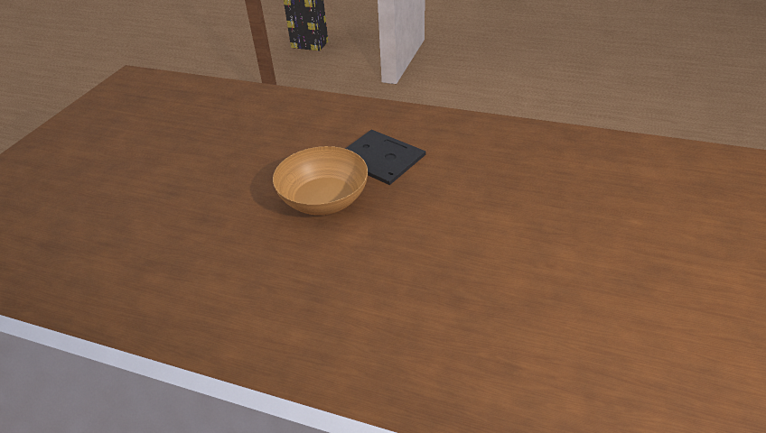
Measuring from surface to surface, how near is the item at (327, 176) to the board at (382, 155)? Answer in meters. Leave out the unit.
0.03

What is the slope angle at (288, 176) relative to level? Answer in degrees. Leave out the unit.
57

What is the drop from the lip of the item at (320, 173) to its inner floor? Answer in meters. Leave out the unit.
0.05

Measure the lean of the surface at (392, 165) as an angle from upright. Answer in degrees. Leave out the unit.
89

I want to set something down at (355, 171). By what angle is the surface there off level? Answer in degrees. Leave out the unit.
56

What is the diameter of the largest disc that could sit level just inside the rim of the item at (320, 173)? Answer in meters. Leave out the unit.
0.18

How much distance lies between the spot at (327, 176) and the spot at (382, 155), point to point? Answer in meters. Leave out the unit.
0.13

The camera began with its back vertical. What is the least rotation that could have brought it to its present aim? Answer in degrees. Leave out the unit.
42

